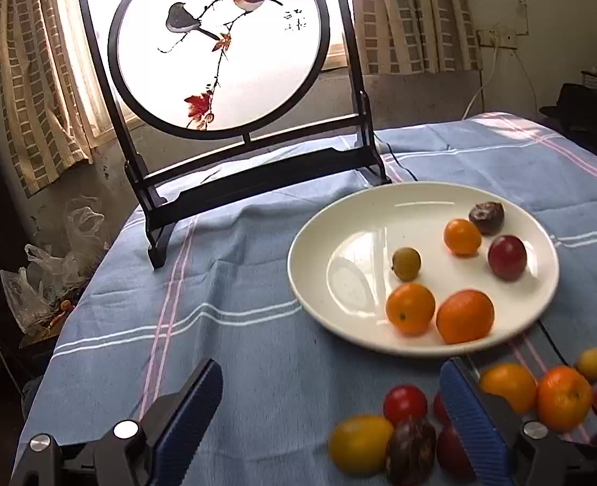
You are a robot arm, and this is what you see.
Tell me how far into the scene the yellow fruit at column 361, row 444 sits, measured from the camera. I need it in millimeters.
Close to 154 mm.
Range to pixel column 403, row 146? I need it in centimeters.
Approximately 59.3 cm.
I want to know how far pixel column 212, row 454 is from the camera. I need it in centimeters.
Depth: 18.3 cm.
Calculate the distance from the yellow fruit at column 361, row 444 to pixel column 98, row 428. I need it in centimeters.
roughly 23.5 cm
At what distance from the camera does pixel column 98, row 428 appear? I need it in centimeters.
Roughly 22.3 cm from the viewpoint.
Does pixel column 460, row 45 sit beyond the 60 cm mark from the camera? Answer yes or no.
Yes.
